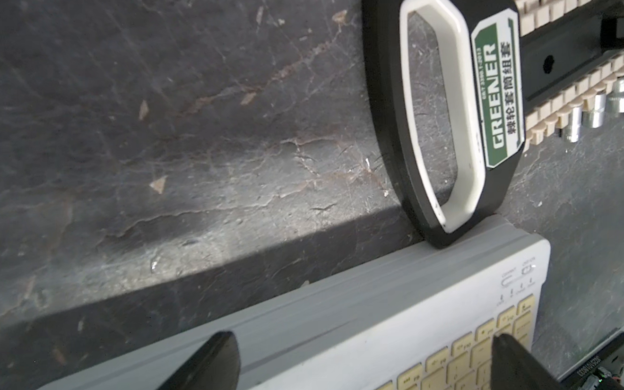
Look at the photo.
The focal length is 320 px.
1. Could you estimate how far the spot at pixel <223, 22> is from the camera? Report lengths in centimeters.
11.1 cm
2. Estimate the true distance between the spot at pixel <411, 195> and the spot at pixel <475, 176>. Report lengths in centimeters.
4.4 cm
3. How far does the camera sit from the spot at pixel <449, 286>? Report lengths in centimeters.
14.8 cm
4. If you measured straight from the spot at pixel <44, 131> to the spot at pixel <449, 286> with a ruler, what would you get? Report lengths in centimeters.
16.2 cm
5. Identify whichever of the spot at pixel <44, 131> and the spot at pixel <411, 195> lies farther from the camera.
The spot at pixel <411, 195>
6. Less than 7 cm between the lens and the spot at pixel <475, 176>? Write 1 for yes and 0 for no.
0
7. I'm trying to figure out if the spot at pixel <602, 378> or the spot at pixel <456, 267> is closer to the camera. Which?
The spot at pixel <456, 267>
